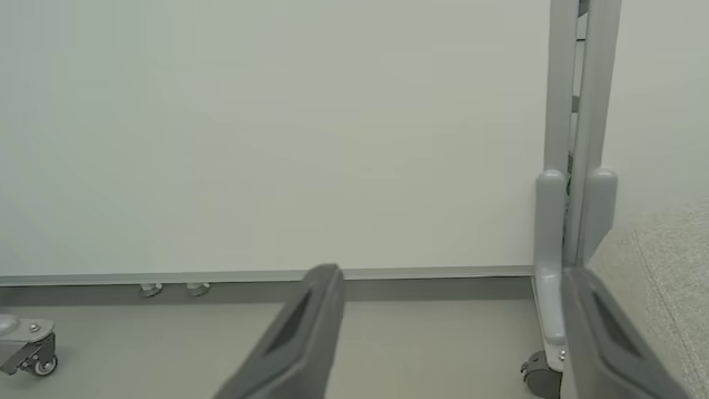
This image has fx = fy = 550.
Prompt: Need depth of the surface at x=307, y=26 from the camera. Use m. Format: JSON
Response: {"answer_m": 0.696}

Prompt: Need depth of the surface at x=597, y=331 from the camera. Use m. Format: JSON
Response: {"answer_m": 0.084}

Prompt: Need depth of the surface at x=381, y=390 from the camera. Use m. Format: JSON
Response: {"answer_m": 0.731}

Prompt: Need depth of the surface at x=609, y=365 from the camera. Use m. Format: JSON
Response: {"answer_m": 0.077}

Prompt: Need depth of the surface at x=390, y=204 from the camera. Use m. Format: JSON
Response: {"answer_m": 0.792}

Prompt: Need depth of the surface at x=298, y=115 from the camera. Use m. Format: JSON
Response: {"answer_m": 0.753}

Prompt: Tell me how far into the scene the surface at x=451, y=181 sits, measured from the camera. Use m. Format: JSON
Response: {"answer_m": 0.758}

